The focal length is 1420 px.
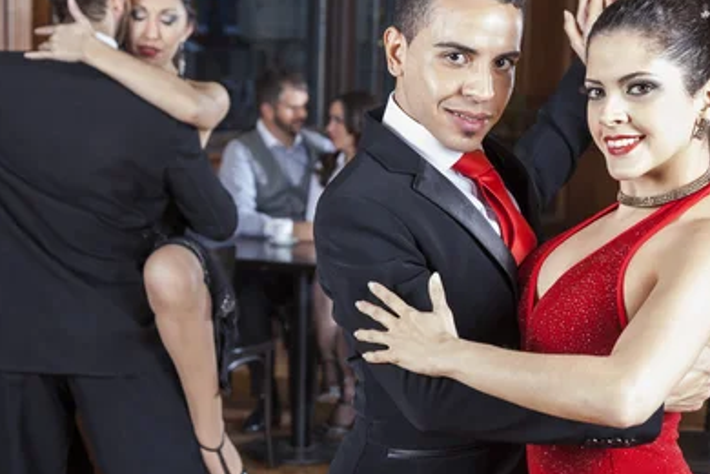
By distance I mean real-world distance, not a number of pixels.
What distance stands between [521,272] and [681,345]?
1.21 ft

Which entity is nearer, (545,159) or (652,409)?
(652,409)

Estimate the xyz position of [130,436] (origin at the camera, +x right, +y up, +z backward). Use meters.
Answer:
(-0.46, -0.41, -2.87)

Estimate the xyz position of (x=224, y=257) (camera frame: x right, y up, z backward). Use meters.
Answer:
(-0.41, -0.07, -4.41)

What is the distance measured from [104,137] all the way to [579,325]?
4.61 ft

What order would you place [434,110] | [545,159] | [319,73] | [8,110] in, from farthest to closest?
1. [319,73]
2. [8,110]
3. [545,159]
4. [434,110]

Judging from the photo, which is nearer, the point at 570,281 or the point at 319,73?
the point at 570,281

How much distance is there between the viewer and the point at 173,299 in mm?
2832

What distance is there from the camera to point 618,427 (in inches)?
59.8

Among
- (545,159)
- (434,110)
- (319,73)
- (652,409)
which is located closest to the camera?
(652,409)

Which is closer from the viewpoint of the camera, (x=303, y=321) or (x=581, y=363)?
(x=581, y=363)

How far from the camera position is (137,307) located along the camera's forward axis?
2.89 m

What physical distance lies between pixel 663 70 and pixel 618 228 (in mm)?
201

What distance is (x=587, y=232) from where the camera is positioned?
1.77m

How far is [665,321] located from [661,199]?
0.76 feet

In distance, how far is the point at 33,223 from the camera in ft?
9.31

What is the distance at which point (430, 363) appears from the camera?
62.9 inches

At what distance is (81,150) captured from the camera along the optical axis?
279 centimetres

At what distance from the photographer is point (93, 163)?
110 inches

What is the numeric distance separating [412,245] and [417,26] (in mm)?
284

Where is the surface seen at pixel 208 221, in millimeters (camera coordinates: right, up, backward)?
(-305, 32, -2946)

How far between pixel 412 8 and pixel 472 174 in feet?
0.74

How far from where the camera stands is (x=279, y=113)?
5.91 metres
